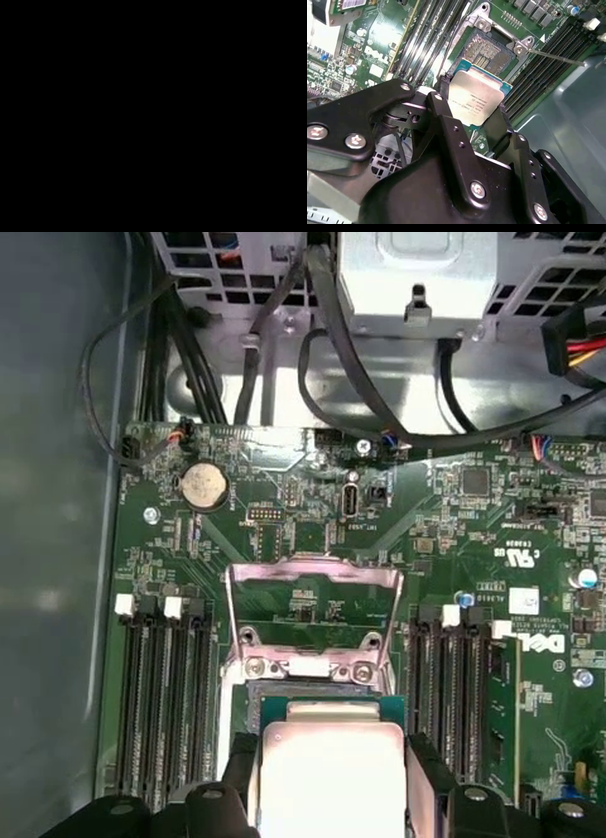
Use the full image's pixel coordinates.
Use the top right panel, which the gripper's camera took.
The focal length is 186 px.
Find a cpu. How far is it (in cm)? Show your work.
Location: (477, 100)
Edge pixels: (450, 83), (495, 109)
Apparent size = sqrt((495 - 450)^2 + (109 - 83)^2) = 52 px
Actual size: about 4.2 cm
Depth = focal length * actual size / apparent size = 186 * 4.2 / 52 = 15.0 cm
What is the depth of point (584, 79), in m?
0.189
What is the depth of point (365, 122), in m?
0.070
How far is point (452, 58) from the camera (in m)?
0.196
